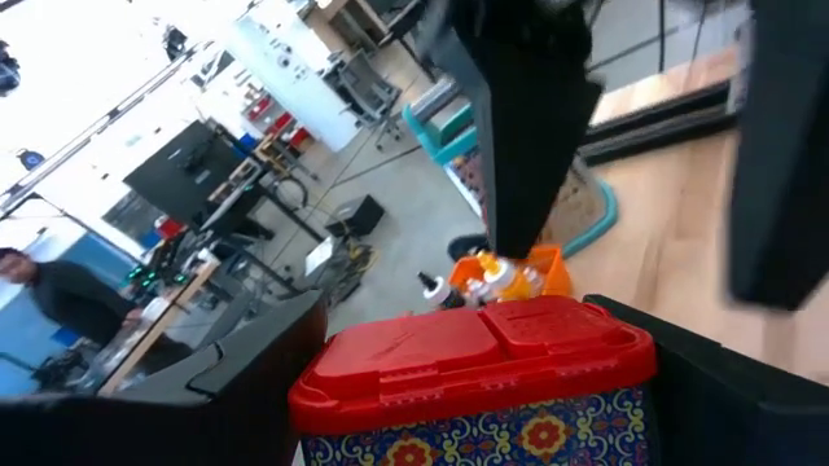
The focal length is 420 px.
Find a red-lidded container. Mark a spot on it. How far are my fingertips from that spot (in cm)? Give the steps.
Where the fingertips would meet: pixel (457, 310), depth ≈ 11.0 cm
Red-lidded container: pixel (505, 383), depth ≈ 6.6 cm
Forward = object depth - fingertip depth = 6.6 - 11.0 = -4.4 cm
Right of the fingertips ≈ 0.4 cm
Down from the fingertips ≈ 0.4 cm
Total distance = √(forward² + right² + down²) = √((-4.4)² + 0.4² + 0.4²) = 4.4 cm
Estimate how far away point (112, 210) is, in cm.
421.4
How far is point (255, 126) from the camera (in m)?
5.569
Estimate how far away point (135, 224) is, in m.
4.305
